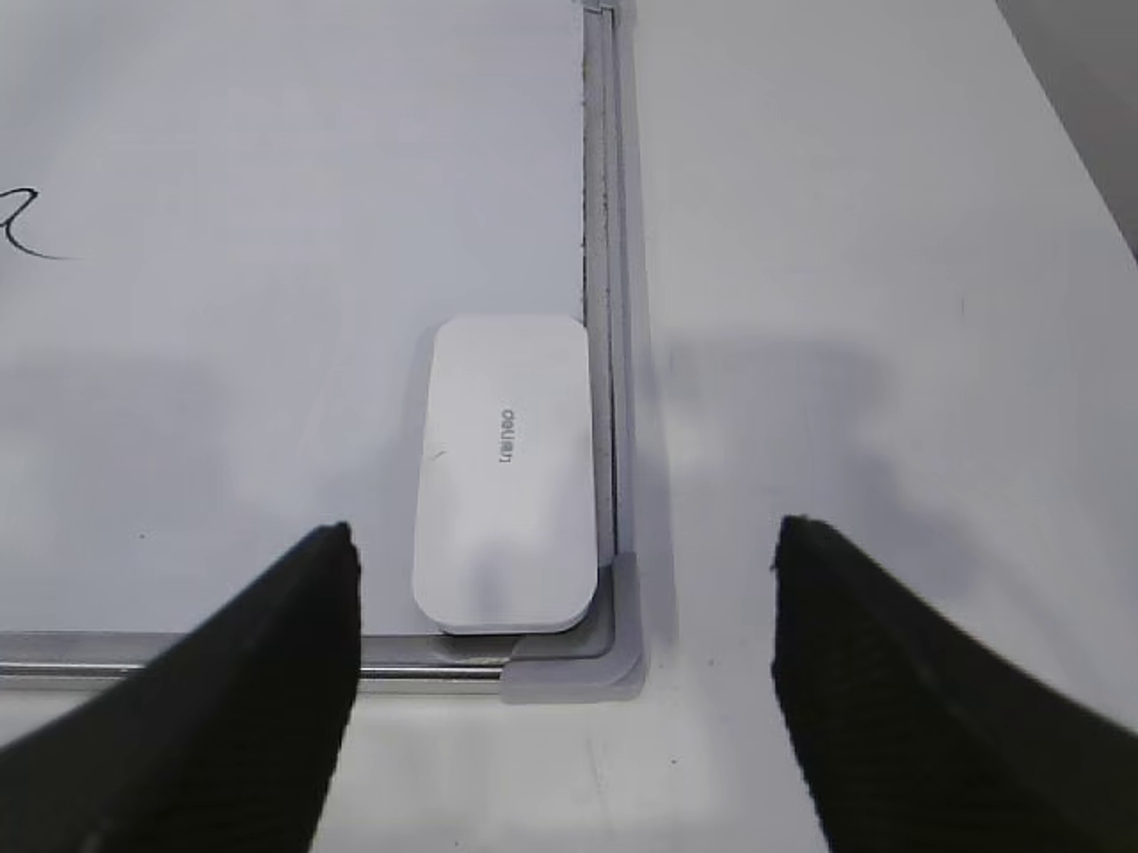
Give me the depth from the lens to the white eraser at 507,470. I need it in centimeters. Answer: About 30.6 cm from the camera.
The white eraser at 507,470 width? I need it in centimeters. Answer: 6.2 cm wide.
